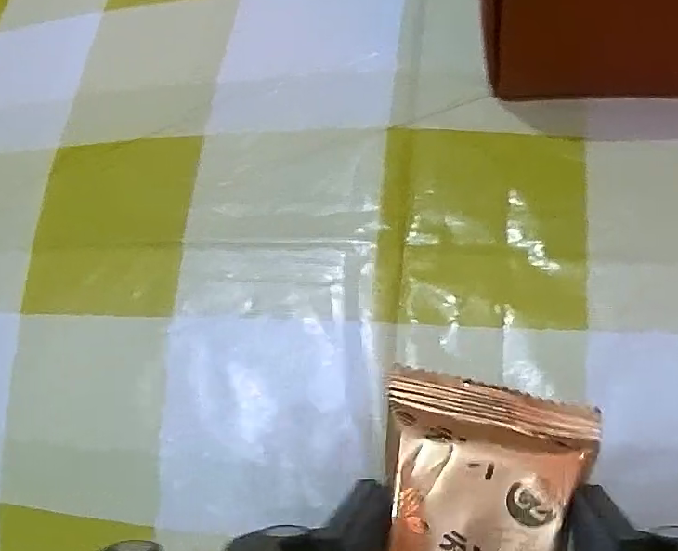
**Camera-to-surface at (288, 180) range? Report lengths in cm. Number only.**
19.3

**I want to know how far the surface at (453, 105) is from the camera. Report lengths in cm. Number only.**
19.1

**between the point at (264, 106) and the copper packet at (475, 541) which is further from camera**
point at (264, 106)

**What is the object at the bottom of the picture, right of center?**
It is a shiny copper-colored sealed packet with dark printing on it.

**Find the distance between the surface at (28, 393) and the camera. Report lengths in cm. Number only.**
19.0

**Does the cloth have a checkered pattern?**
Yes, it does.

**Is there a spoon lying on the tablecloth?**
No, there isn't.

